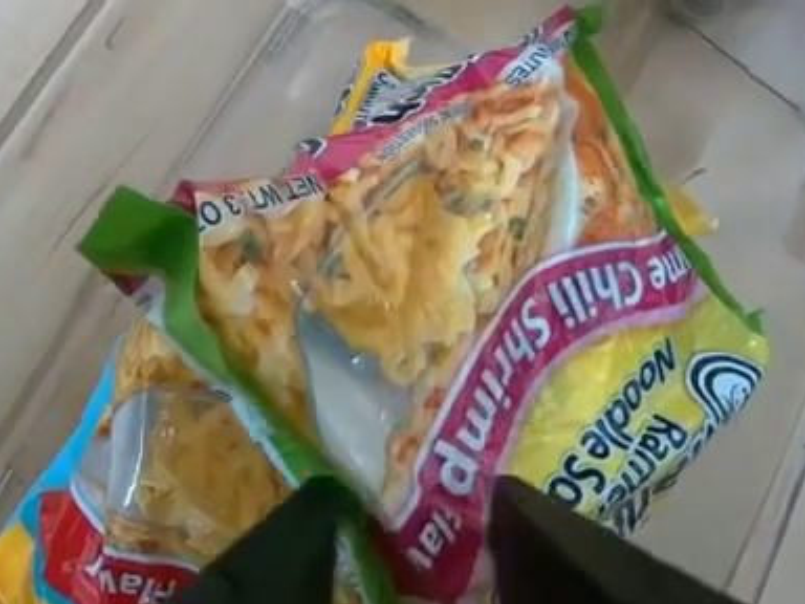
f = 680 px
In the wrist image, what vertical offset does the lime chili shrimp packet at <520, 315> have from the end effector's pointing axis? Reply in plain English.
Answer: In gripper coordinates, the vertical delta from the gripper's pointing axis to the lime chili shrimp packet at <520, 315> is 27 mm up.
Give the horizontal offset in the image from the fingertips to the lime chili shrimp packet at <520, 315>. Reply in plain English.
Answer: In the left-right direction, the lime chili shrimp packet at <520, 315> is displaced from the claw by 18 mm to the right.
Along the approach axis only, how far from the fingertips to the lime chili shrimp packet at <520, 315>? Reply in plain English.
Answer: Ignoring sideways offset, the lime chili shrimp packet at <520, 315> is ahead of the fingertips along the tool axis by 17 mm.
